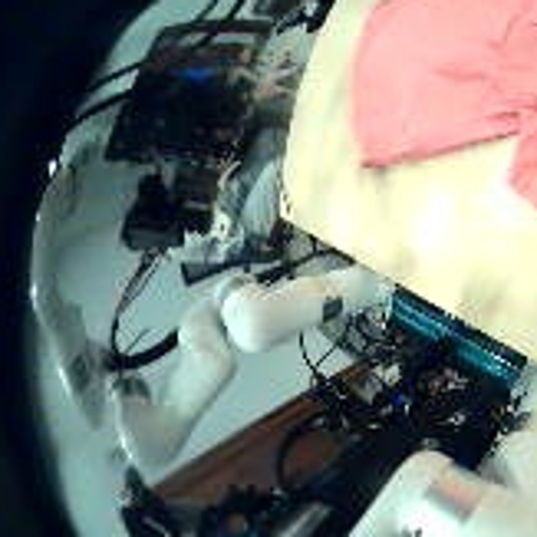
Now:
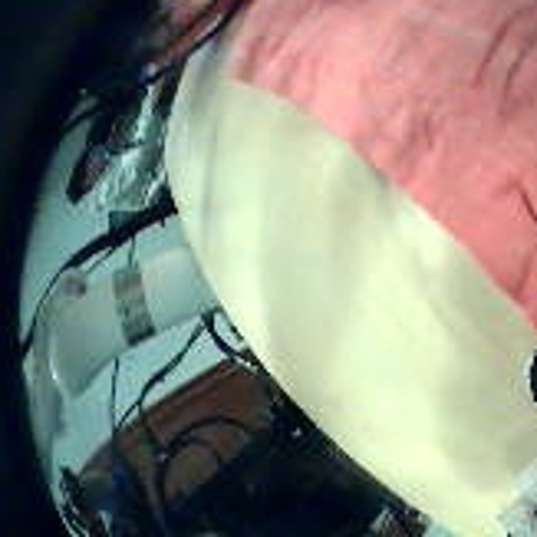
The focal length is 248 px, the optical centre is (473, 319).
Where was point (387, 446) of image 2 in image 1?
[517, 311]
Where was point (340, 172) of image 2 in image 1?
[505, 223]
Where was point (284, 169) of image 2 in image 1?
[480, 222]
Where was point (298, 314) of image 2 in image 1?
[483, 268]
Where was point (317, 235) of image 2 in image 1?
[497, 240]
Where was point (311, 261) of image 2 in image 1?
[493, 248]
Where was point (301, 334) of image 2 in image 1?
[483, 275]
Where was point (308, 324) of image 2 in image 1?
[488, 270]
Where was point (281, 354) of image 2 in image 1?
[465, 291]
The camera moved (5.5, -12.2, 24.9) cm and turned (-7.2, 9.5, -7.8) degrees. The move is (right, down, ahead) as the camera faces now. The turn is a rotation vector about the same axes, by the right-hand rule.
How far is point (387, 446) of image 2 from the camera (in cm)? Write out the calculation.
Match in image 1: (517, 311)
Lens distortion: too large to triangulate
Depth ~ 12.1 cm
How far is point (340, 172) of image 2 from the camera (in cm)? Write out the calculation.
Match in image 1: (505, 223)
Lens distortion: too large to triangulate
Depth ~ 6.9 cm
